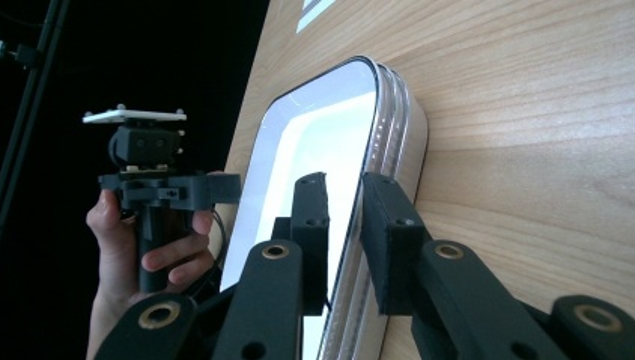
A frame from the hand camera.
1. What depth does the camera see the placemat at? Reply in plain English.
I can't tell, because I don't see any placemat.
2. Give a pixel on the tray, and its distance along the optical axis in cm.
(315, 143), 20.2 centimetres
